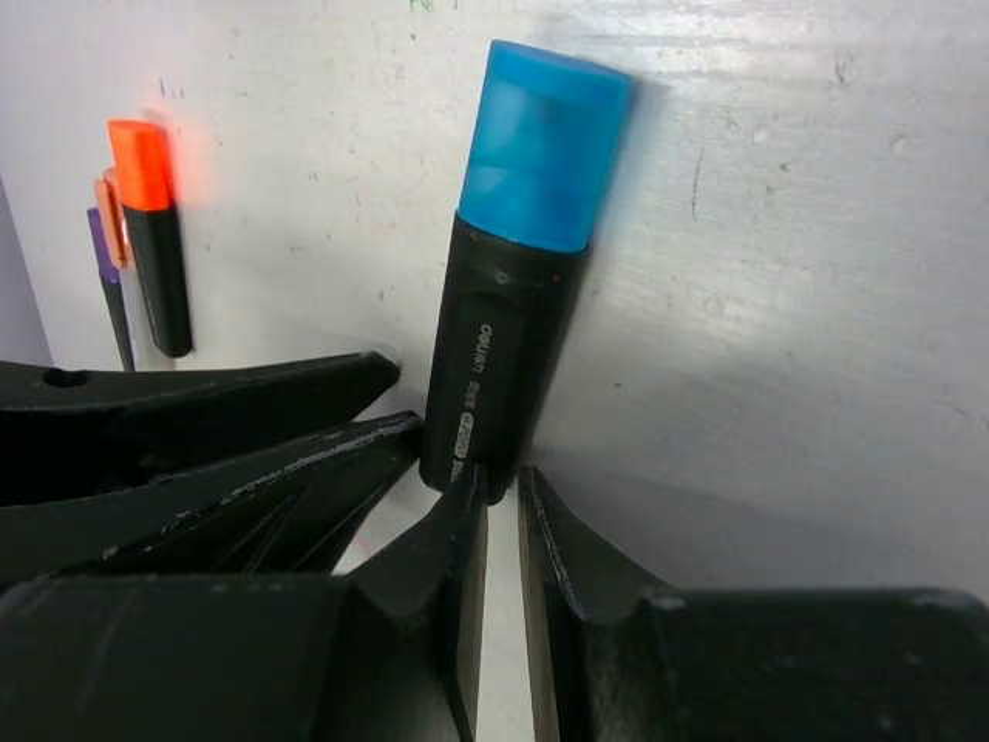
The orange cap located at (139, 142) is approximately 2.0cm in width.
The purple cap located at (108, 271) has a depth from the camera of 30.5cm.
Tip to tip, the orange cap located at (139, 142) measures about 3.5cm.
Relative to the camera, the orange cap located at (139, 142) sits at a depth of 24.2cm.
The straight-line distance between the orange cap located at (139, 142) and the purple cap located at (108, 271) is 9.2cm.
